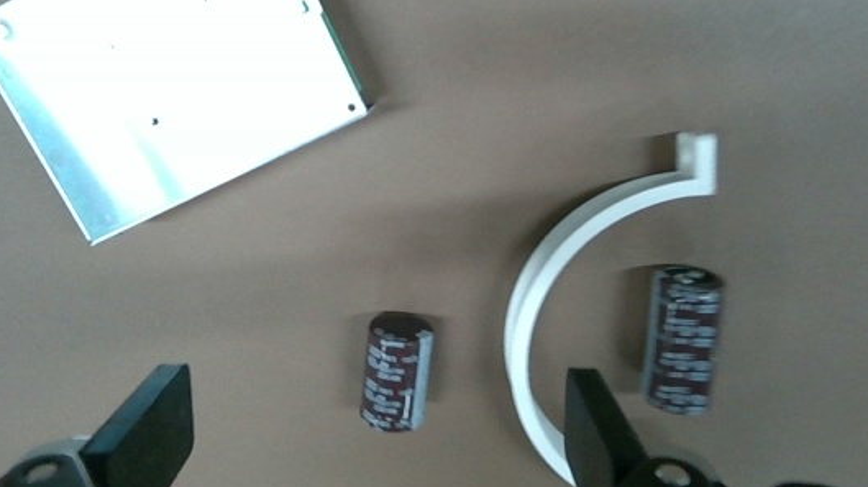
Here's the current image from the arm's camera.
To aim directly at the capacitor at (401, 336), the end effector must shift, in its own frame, down.
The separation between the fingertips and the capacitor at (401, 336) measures 117mm.
